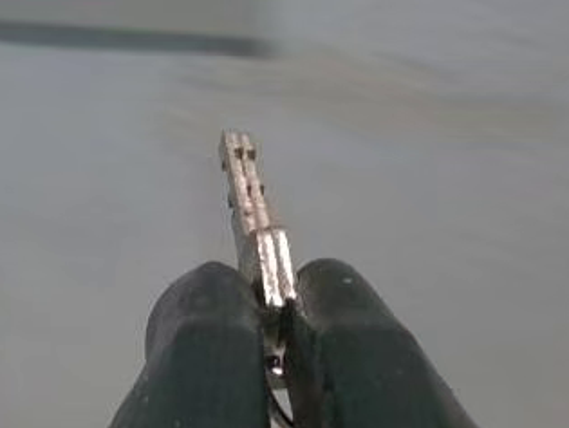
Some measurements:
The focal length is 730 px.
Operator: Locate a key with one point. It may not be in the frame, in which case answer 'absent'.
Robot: (250, 194)
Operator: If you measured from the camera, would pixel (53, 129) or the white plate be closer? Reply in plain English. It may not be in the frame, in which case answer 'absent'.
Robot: absent
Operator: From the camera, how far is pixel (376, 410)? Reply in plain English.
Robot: Pixel (376, 410) appears at a camera distance of 6.7 cm.
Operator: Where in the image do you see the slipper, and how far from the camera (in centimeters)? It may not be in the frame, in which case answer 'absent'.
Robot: absent
